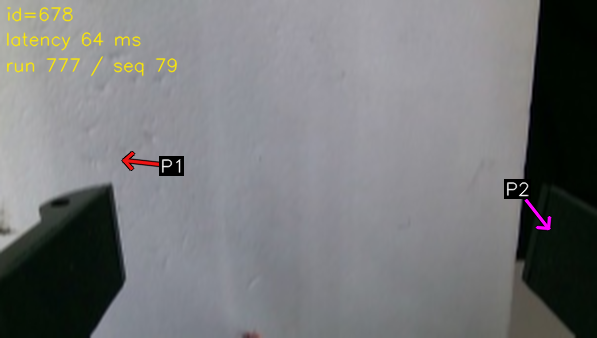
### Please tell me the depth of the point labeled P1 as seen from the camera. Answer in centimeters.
The scene depth at the point labeled P1 is 19.6cm.

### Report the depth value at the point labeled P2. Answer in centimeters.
The distance from the camera to the point labeled P2 is 9.6cm.

